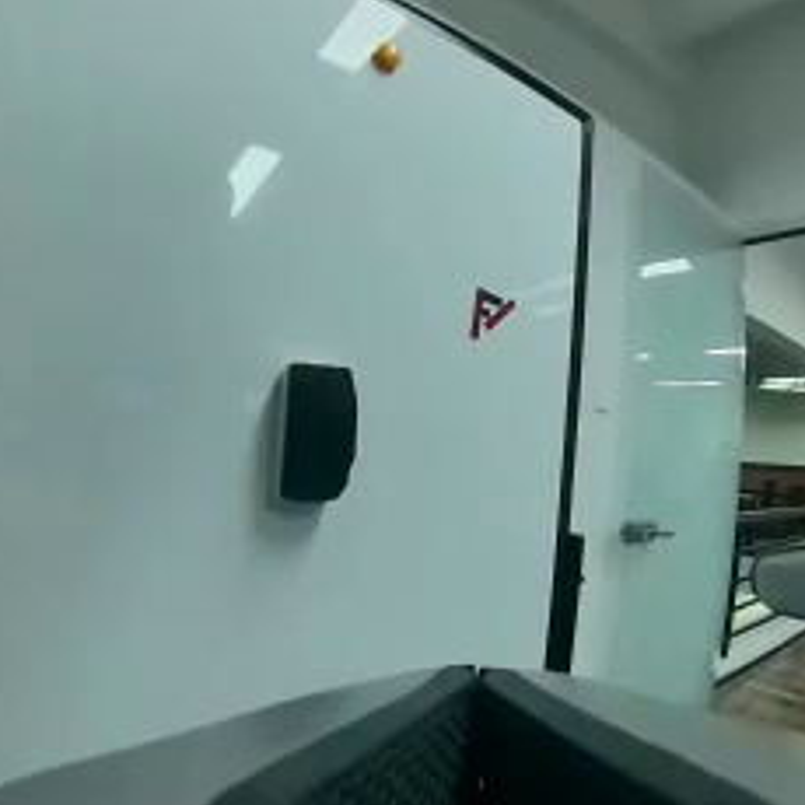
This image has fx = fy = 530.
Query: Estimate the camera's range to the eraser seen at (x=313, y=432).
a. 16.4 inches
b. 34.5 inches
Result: a.
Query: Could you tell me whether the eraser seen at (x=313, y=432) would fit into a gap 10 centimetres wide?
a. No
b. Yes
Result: b.
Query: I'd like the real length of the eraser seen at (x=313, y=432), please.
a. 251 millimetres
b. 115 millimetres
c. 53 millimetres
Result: b.
